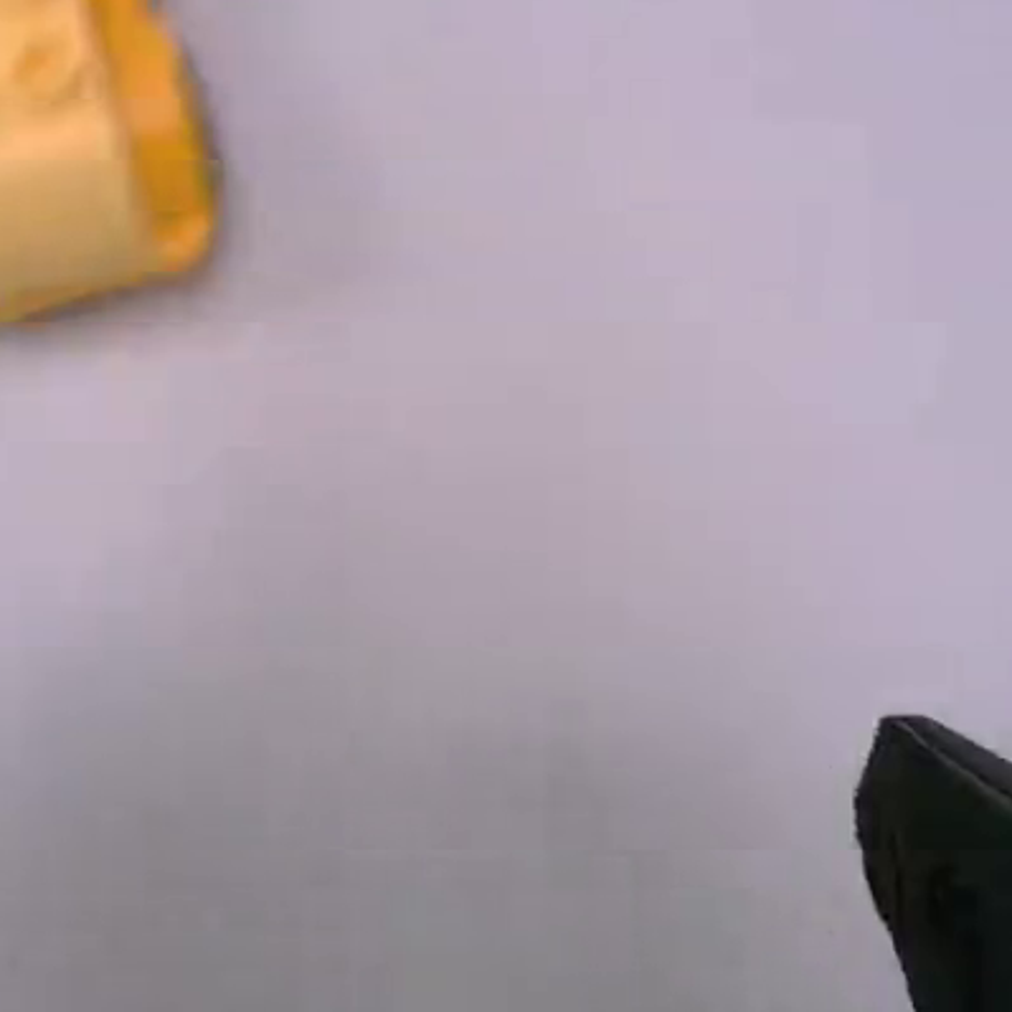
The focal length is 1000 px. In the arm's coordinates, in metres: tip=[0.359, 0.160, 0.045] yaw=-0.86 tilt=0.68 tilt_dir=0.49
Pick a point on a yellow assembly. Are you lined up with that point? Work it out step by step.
Yellow assembly: at (11, 155)
Spot straight below the gripper: (316, 708)
Error right in the image ≈ -0.049 m
Error up in the image ≈ 0.082 m
Image right, in the arm's axes = (cos(yaw), sin(yaw)) = (cos(-0.86), sin(-0.86)) = (0.652, -0.758)
Image up, in the arm's axes = (-sin(yaw), cos(yaw)) = (0.758, 0.652)
Move = error right × image right + error up × image up = -0.049 × (0.652, -0.758) + 0.082 × (0.758, 0.652) = (0.030, 0.091) m
New position = tip + move = (0.359, 0.160) + (0.030, 0.091) = (0.389, 0.251) m
Distance to move = √(0.030² + 0.091²) = 0.096 m
Lined up (within 0.02 m)? 0.096 ≥ 0.02, so no
